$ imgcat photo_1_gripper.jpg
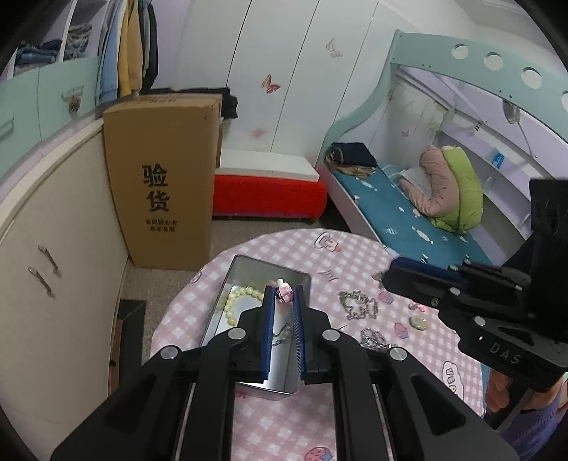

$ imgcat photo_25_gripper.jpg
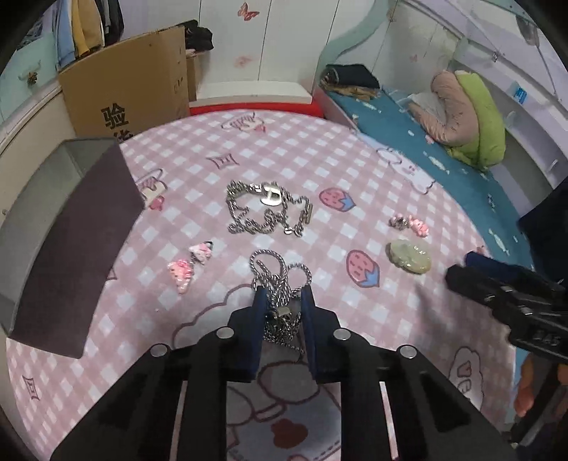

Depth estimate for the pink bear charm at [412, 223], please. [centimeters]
Roughly 18.3 cm.

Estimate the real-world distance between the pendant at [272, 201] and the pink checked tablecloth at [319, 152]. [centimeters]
I get 9.1 cm.

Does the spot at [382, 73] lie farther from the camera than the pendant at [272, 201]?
Yes.

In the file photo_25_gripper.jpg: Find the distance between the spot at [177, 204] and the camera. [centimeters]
Close to 16.1 cm.

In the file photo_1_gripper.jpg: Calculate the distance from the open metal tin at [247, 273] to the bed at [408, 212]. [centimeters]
Estimated: 135.0 cm.

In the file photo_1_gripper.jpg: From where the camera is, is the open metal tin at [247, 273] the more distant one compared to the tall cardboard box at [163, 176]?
No.

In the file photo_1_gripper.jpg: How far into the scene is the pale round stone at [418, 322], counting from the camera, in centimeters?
30.9 cm, roughly.

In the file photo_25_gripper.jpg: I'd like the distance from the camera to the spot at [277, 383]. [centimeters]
I'd estimate 10.6 cm.

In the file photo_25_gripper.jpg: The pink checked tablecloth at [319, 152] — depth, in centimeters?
It's roughly 22.2 cm from the lens.

